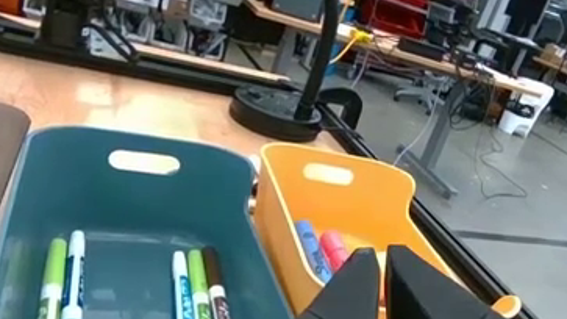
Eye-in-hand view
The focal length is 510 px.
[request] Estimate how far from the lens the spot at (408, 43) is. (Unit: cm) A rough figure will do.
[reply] 279 cm
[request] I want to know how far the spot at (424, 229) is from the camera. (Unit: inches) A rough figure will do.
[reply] 20 in
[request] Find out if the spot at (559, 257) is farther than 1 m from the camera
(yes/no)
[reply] yes
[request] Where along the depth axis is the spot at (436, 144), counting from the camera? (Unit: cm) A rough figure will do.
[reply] 327 cm
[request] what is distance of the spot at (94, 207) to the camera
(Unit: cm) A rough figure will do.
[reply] 36 cm
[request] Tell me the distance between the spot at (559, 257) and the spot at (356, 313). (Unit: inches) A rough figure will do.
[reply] 125 in
